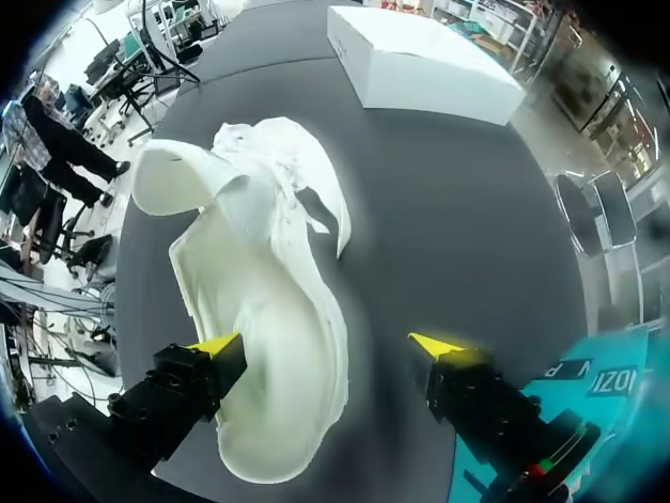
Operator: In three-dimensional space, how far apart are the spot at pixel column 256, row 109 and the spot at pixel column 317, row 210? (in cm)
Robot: About 20.8 centimeters.
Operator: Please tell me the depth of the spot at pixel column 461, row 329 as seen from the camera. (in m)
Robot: Estimated at 0.186 meters.
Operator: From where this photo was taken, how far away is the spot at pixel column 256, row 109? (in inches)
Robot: The camera is 10.9 inches from the spot at pixel column 256, row 109.
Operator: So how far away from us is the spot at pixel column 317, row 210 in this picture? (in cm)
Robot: It's 22.1 centimeters away.
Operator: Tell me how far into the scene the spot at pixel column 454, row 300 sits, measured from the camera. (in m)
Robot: I'd estimate 0.195 meters.
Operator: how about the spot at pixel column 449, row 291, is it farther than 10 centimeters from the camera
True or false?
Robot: True.
